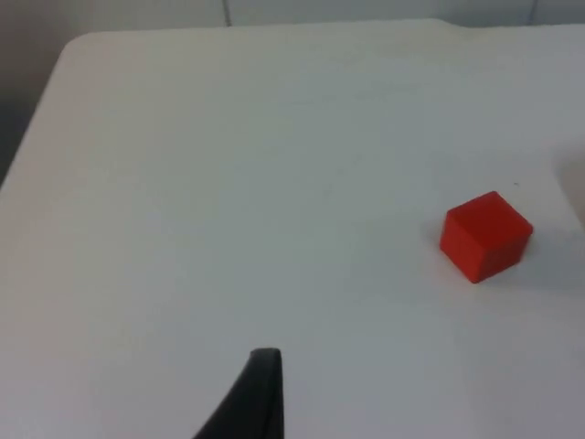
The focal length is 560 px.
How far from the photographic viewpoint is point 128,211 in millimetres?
539

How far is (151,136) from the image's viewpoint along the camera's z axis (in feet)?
2.00

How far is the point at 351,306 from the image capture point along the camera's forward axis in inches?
18.15

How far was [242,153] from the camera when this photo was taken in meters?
0.59

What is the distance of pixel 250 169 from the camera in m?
0.57

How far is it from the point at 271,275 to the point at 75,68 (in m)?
0.41

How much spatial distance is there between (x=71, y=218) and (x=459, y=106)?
0.42 metres

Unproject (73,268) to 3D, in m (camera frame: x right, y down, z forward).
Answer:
(-0.195, 0.034, 0.496)

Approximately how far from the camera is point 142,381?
42.4cm

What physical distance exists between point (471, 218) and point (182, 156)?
30.0 cm

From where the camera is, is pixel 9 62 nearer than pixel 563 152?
No

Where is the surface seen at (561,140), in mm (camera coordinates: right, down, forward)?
(274, -92, 583)

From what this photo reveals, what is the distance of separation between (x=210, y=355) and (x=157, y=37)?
0.48 m

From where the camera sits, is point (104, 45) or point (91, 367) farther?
point (104, 45)

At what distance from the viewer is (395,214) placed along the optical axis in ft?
1.72

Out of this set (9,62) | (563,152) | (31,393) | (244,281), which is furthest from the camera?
(9,62)

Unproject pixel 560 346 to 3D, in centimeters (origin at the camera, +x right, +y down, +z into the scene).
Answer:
(20.2, 8.9, 43.2)

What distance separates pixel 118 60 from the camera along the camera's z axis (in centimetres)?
70.9

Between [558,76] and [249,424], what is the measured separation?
67.0 centimetres

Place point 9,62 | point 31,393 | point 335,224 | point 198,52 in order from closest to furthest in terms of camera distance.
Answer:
point 31,393
point 335,224
point 198,52
point 9,62

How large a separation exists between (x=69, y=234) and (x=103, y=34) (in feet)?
1.16

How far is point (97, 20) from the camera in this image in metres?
0.75

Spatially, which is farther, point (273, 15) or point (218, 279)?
point (273, 15)
